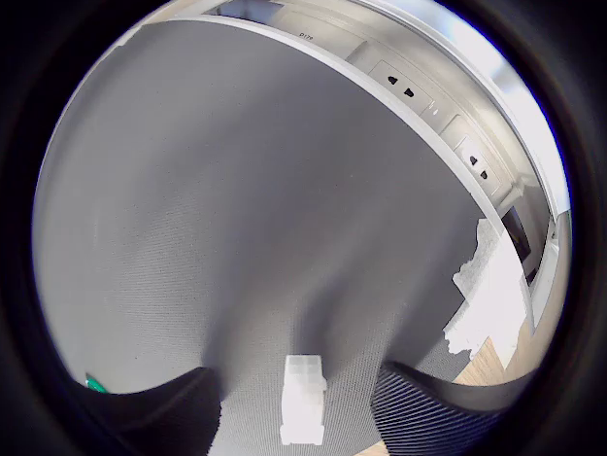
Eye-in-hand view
**Question:** How far from the camera would you say the terminal near (305, 397) is?
Options: 57 mm | 38 mm
**Answer:** 57 mm

**Question:** From the surface at (111, 161), how far is the terminal near (305, 397)?
Options: 69 mm | 108 mm
**Answer:** 108 mm

**Question:** Tell me the distance between the camera and the surface at (205, 160).
Options: 38 mm | 19 mm | 77 mm
**Answer:** 77 mm

**Question:** Can you tell how far the surface at (340, 390) is from the camera?
Options: 42 mm | 75 mm
**Answer:** 75 mm

**Question:** How far is the surface at (235, 247) from me, looking through this camera?
Options: 37 mm | 18 mm | 9 mm | 76 mm
**Answer:** 76 mm

**Question:** Compute the depth of the surface at (129, 152) in camera coordinates.
Options: 77 mm | 46 mm
**Answer:** 77 mm

